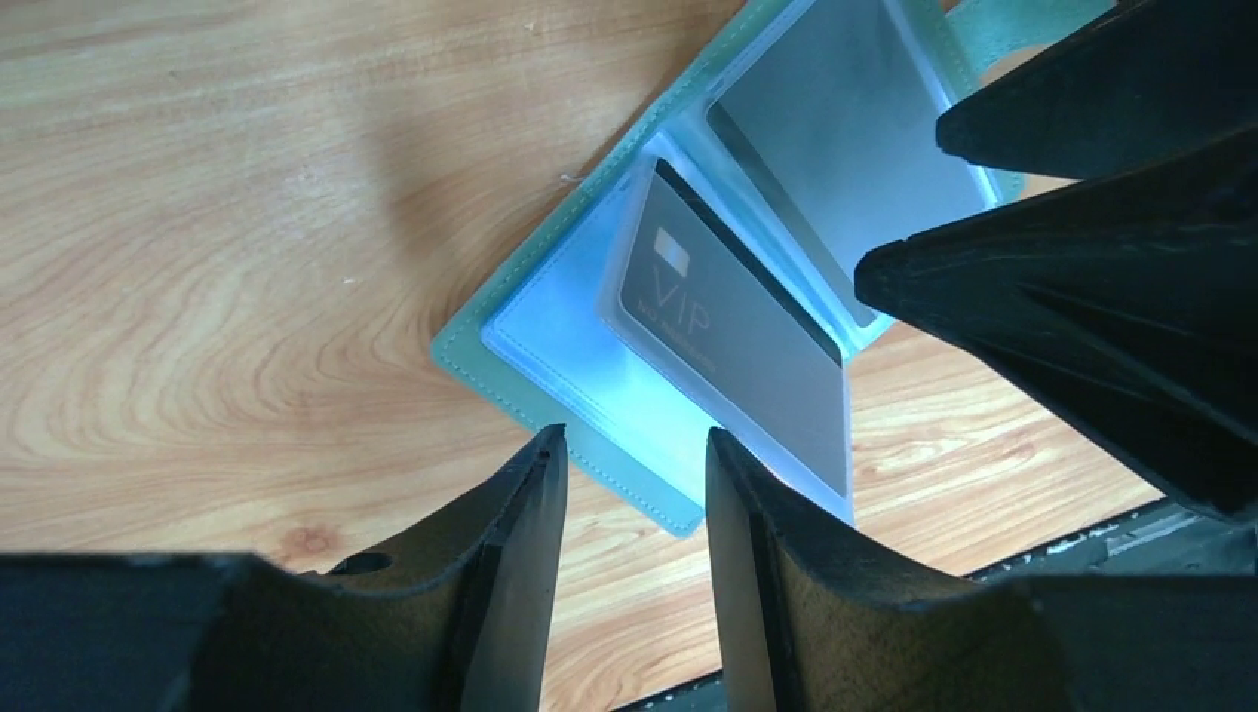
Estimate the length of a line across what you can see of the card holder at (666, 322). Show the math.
Actual span: about 16.3 cm
Opposite edges: (596, 478), (982, 67)
Apparent span = sqrt((982 - 596)^2 + (478 - 67)^2) = 564 px
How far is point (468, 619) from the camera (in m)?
0.062
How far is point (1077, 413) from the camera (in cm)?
12.6
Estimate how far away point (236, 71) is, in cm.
13.3
